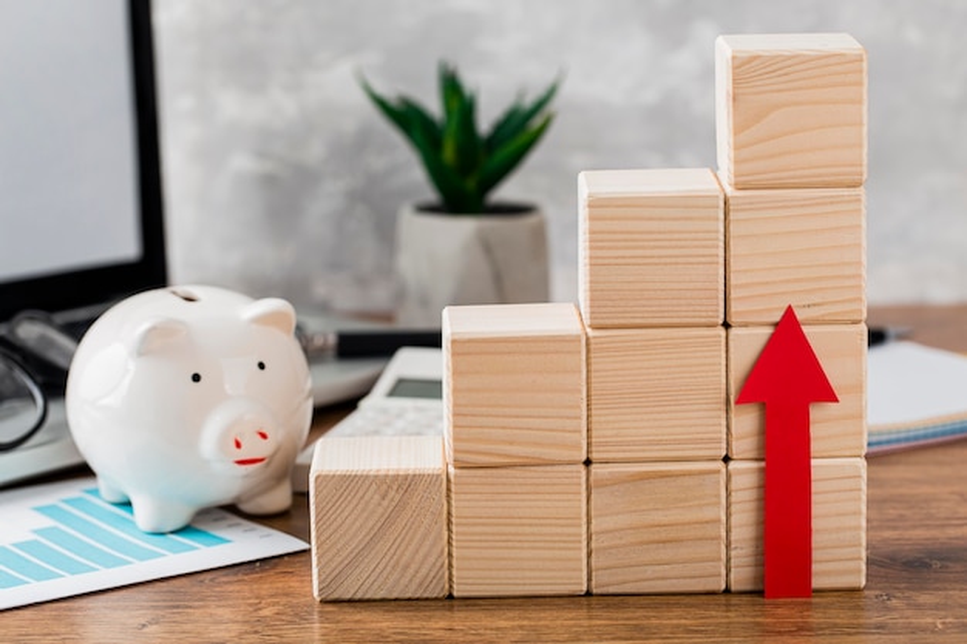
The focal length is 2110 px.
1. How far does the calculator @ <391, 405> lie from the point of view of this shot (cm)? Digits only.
96.1
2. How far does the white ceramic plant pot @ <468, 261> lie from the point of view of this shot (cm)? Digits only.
115.2
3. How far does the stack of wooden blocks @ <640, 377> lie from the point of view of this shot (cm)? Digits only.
77.3
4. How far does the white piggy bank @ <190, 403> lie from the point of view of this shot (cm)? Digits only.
82.1
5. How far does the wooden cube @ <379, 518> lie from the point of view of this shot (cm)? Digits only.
78.0
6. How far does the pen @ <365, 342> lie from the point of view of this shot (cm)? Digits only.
106.9
